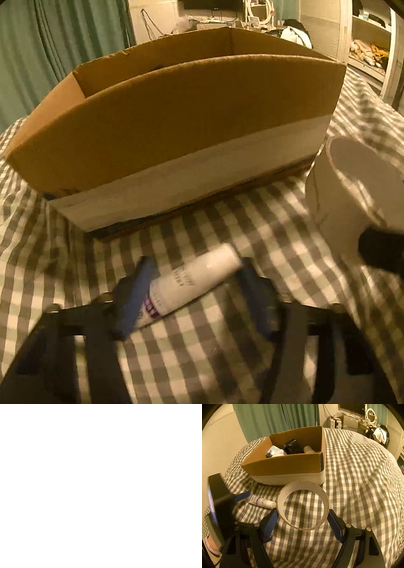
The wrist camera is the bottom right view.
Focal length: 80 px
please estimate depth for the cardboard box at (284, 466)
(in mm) 151
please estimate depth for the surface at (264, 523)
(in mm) 75
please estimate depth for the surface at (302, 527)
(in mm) 163
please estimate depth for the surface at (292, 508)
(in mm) 186
